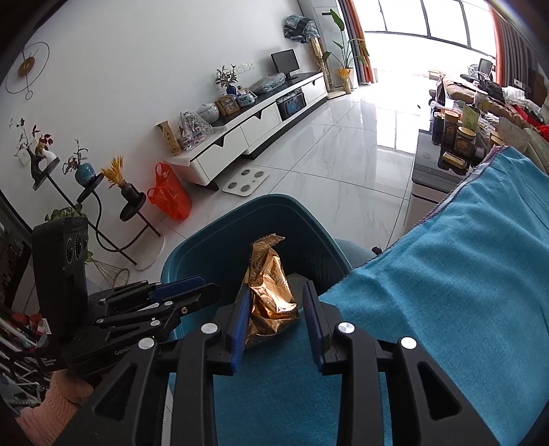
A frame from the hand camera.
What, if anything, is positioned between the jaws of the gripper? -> A crumpled, shiny, gold or copper-coloured wrapper is between the jaws.
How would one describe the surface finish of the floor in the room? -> The floor has a glossy, reflective finish with large, light-coloured tiles.
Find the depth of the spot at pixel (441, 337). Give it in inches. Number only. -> 3.2
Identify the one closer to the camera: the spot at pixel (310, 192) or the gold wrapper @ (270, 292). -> gold wrapper @ (270, 292)
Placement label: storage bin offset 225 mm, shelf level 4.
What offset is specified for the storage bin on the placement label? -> 225 mm
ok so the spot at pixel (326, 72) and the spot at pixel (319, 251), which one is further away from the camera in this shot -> spot at pixel (326, 72)
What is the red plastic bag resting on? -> The red plastic bag is resting on the floor.
